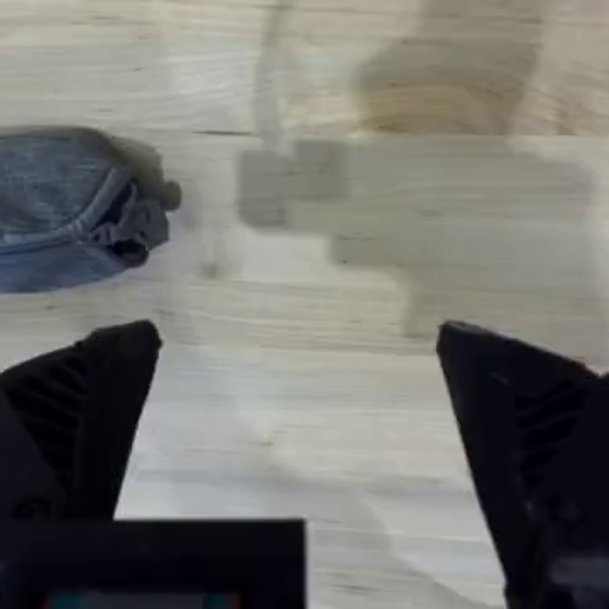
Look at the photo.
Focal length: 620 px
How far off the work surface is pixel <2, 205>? Measured up from the work surface, pixel <2, 205> is at 2.8 in.
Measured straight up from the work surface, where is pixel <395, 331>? Measured up from the work surface, pixel <395, 331> is at 0.0 in.
